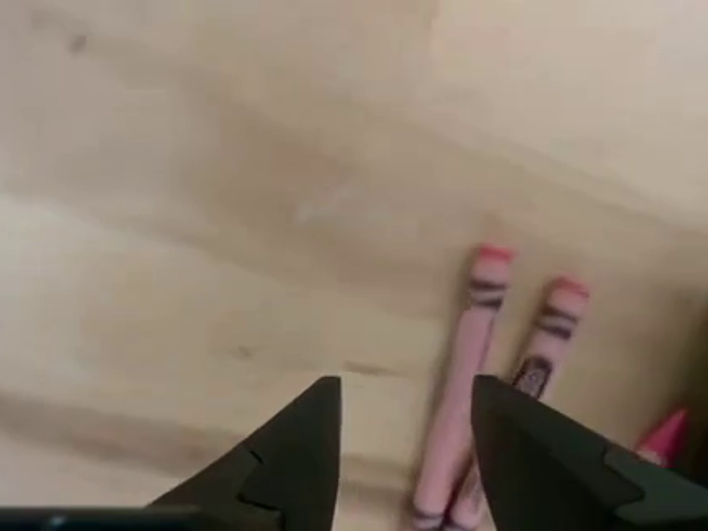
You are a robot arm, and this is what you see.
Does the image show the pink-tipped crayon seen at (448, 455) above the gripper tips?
No.
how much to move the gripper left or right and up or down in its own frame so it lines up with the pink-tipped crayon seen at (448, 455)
Move 1.1 centimeters to the right and 2.8 centimeters down.
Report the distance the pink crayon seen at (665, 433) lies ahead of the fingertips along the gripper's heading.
About 2.9 centimeters along the axis.
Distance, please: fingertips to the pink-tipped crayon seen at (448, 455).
The gap is 3.6 centimeters.
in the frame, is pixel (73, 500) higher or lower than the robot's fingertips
In the frame, pixel (73, 500) appears lower than the robot's fingertips.
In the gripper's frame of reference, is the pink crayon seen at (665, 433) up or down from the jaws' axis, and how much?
The gripper's vertical error to the pink crayon seen at (665, 433), expressed in its own frame, is 2.9 centimeters down.
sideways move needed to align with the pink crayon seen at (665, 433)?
Maybe 7.2 centimeters to the right.
